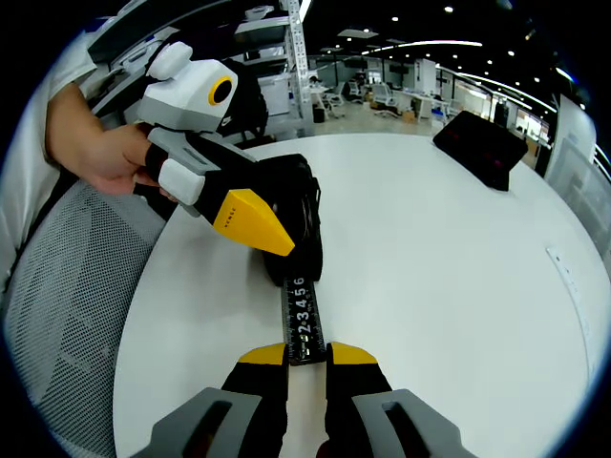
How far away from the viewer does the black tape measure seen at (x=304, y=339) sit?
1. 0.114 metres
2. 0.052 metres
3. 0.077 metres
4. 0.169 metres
1. 0.114 metres
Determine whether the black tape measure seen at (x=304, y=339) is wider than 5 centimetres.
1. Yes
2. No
2. No
